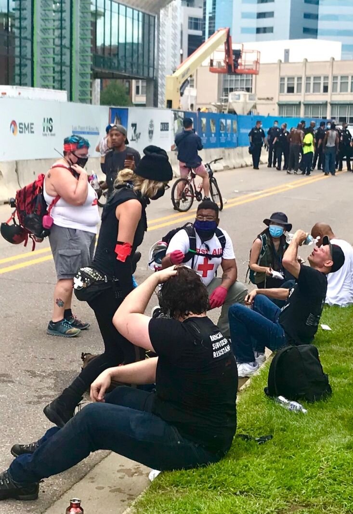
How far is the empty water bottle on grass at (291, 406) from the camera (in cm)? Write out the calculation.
Opposite edges: (275, 399), (307, 411)
Real span ≈ 20.8 cm
Span in the image = sqrt((307 - 275)^2 + (411 - 399)^2) = 34 px
Focal length ≈ 780 px
Distance from the camera = focal length * real span / span in the image = 780 * 20.8 / 34 = 477.2 cm
